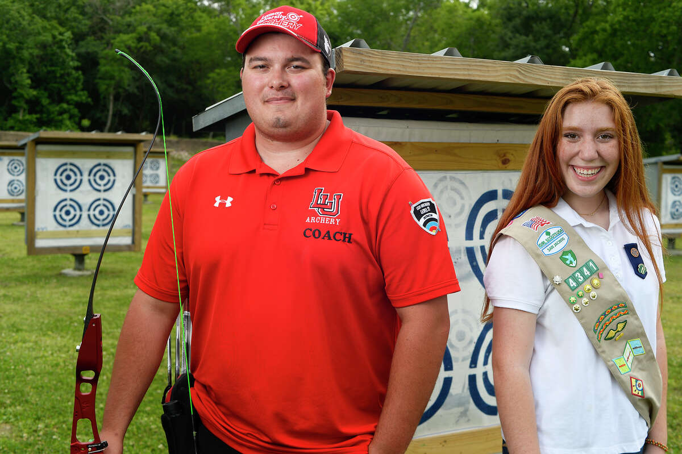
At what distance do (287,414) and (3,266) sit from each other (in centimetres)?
1206

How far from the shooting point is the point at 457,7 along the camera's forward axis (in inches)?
1954

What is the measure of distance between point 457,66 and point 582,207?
1107mm

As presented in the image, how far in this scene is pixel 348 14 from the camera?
183 feet

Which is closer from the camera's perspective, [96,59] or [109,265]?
[109,265]

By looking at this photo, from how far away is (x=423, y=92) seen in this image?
12.0 feet

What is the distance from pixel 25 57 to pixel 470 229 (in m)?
48.0

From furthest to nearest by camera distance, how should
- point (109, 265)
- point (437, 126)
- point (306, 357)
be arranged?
point (109, 265), point (437, 126), point (306, 357)

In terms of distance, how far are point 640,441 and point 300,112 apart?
1461 millimetres

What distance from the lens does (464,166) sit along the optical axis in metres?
3.92

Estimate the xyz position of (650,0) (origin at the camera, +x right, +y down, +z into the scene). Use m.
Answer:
(14.69, -10.74, 32.66)

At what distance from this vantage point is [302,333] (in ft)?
6.71

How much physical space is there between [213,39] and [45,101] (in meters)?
14.1

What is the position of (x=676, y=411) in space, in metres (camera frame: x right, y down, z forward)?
(2.81, 1.54, 5.75)

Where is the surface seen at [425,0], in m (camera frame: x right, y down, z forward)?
(7.08, -18.85, 57.31)

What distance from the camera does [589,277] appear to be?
2092 millimetres

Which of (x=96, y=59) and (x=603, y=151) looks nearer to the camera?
(x=603, y=151)

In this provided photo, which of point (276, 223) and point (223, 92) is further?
point (223, 92)

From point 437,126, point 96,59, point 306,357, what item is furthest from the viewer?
point 96,59

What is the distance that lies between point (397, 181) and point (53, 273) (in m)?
11.3

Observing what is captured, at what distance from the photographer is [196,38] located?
2196 inches

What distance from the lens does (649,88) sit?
365 centimetres

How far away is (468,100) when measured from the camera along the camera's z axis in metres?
3.81
